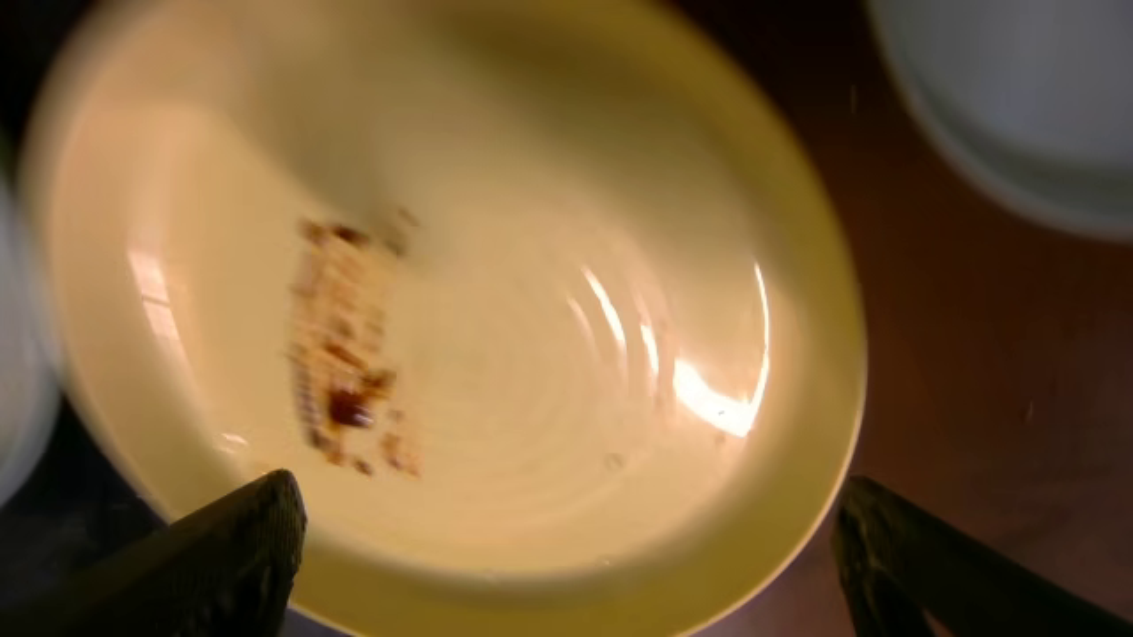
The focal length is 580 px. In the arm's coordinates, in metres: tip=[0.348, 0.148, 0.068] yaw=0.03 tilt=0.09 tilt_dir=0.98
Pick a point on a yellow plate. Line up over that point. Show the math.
Yellow plate: pixel (496, 319)
Spot straight below the gripper: (550, 378)
Error right in the picture ~ -0.013 m
Error up in the picture ~ 0.016 m
Picture right, in the arm's axes = (cos(yaw), sin(yaw)) = (cos(0.03), sin(0.03)) = (1.000, 0.030)
Picture up, in the arm's axes = (-sin(yaw), cos(yaw)) = (-0.030, 1.000)
Move = error right * picture right + error up * picture up = -0.013 * (1.000, 0.030) + 0.016 * (-0.030, 1.000) = (-0.013, 0.016) m
Goal = tip + move = (0.348, 0.148) + (-0.013, 0.016) = (0.335, 0.164) m
Length of the move = sqrt((-0.013)**2 + 0.016**2) = 0.021 m
Lined up already (within 0.02 m)? 0.021 >= 0.02, so no
